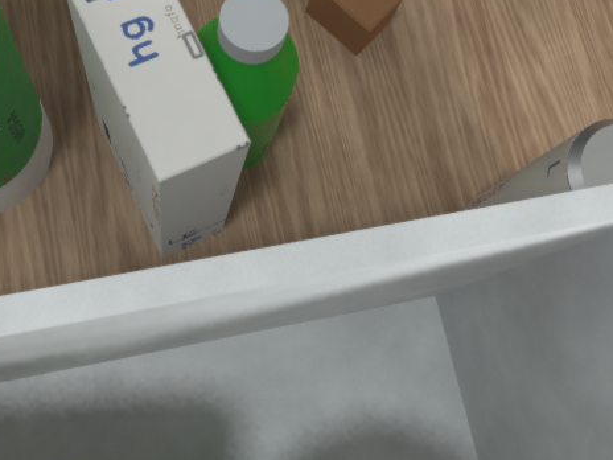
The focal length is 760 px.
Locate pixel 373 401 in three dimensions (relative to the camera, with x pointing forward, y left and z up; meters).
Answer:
(0.434, -0.037, -0.095)

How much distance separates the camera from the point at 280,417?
1.388 ft

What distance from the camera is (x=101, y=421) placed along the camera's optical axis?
15.96 inches

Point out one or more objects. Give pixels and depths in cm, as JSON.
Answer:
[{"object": "bottle", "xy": [252, 62], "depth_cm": 32.9}, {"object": "block", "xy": [353, 3], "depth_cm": 44.8}, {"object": "box", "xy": [157, 98], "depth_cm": 28.1}]

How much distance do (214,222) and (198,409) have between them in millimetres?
103

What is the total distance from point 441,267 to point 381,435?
183 millimetres

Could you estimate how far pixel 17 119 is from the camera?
0.35m

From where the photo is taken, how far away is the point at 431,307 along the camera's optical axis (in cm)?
45.2

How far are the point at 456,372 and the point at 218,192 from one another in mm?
189

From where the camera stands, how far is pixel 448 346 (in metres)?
0.45

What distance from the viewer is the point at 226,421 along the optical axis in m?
0.42

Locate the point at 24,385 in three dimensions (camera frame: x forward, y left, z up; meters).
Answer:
(0.402, 0.152, -0.084)

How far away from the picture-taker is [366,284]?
282 millimetres

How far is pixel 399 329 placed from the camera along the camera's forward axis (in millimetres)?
445
